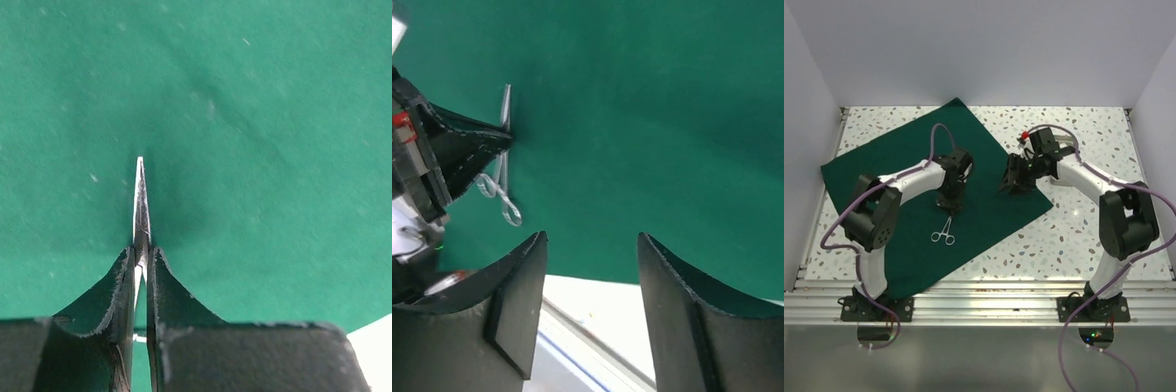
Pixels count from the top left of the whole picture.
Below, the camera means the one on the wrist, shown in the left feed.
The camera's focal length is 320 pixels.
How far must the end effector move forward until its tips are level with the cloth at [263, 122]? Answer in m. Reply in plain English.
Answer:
Ignoring sideways offset, the cloth at [263, 122] is ahead of the fingertips along the gripper's pointing direction by 0.018 meters.
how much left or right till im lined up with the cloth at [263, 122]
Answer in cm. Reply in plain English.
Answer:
The TCP must translate sideways to align with the cloth at [263, 122], by 4.6 centimeters right.
